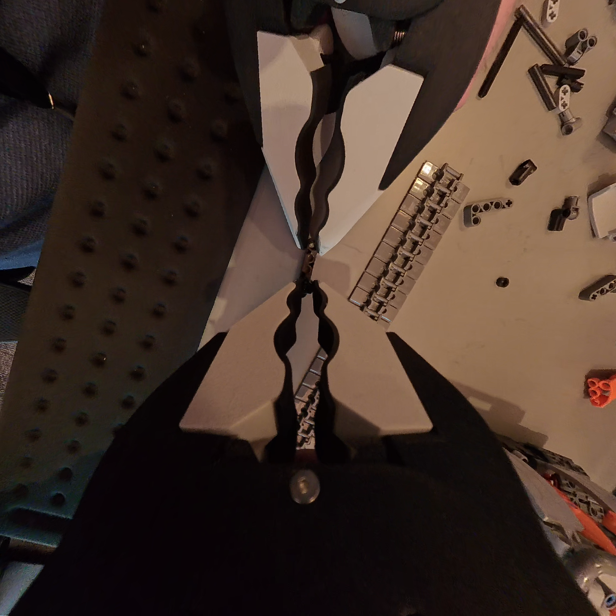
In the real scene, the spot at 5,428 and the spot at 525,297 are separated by 37.5 cm, point to point.
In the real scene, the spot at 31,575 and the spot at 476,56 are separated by 41.0 cm, point to point.
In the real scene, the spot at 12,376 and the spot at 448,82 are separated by 26.5 cm, point to point.
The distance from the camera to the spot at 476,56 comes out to 7.8 cm.
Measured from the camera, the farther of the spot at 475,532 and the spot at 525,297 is the spot at 525,297.
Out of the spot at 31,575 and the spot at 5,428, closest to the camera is the spot at 5,428.
